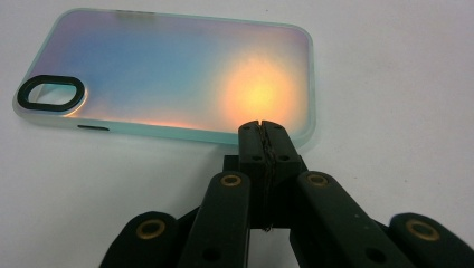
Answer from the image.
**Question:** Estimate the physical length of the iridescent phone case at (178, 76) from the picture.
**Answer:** Looks like 14.5 cm.

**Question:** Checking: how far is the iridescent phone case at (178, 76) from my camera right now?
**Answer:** Approximately 12.3 cm.

